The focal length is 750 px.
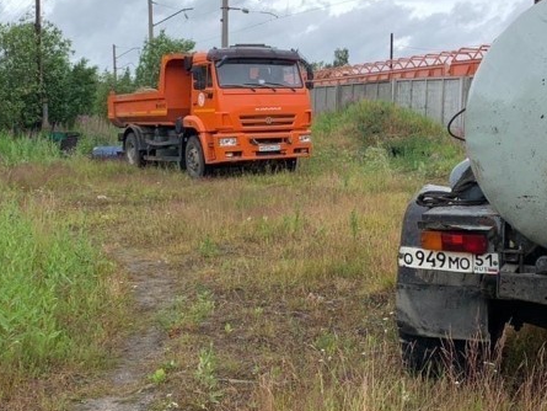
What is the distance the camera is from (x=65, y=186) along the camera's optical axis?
45.7ft

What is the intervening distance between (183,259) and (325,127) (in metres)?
15.4

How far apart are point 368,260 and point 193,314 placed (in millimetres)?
1935

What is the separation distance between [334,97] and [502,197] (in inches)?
1038

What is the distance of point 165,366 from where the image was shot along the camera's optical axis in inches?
175

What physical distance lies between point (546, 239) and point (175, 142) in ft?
45.1

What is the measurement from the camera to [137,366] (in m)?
4.54

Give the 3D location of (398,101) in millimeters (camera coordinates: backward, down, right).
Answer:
(-24876, -3487, 4209)

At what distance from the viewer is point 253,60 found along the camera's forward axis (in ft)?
47.2

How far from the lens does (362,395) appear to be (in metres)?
3.20

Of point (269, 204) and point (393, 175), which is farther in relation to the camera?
point (393, 175)

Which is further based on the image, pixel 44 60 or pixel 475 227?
pixel 44 60

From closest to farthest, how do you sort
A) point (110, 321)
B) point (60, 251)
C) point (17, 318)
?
point (17, 318) < point (110, 321) < point (60, 251)

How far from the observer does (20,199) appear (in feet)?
37.0

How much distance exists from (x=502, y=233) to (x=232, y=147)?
36.0 feet

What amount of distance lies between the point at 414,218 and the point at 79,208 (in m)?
8.22

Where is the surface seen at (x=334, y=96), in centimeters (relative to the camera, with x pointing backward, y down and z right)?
(-2929, -428, 242)

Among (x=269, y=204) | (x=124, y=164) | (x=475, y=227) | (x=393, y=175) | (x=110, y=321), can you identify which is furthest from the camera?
(x=124, y=164)

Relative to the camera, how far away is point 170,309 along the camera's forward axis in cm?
579

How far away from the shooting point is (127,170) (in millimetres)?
16784

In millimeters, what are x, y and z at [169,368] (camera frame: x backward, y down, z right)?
(-4410, 938, -599)

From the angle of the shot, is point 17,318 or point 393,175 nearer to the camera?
point 17,318

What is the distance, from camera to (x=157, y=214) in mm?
10244
